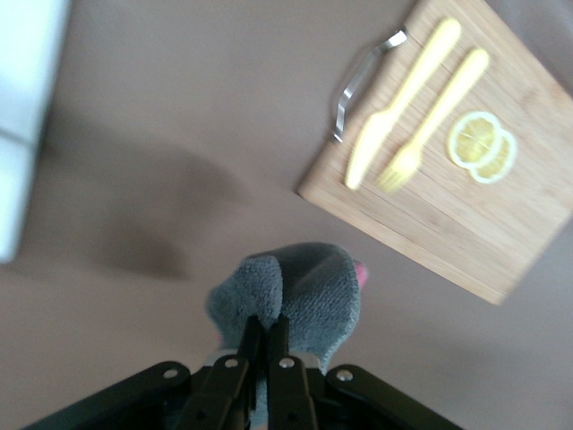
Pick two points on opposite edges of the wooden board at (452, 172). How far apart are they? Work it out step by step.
Real span ≈ 23.6 cm
Endpoints: (401, 251), (530, 54)
Span in the image = √((530 − 401)² + (251 − 54)²) = 235 px
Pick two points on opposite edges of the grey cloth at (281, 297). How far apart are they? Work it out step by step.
Real span ≈ 6.6 cm
Endpoints: (222, 283), (358, 315)
Span in the image = √((358 − 222)² + (315 − 283)²) = 140 px
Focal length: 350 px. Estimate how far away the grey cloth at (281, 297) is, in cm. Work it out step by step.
Depth = focal length × real span / span in the image = 350 × 6.6 / 140 = 16.5 cm
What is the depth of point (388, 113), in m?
0.324
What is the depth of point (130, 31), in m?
0.265
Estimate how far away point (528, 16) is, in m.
0.340
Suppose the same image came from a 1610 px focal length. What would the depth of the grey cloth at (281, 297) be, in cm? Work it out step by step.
Depth = focal length × real span / span in the image = 1610 × 6.6 / 140 = 75.9 cm
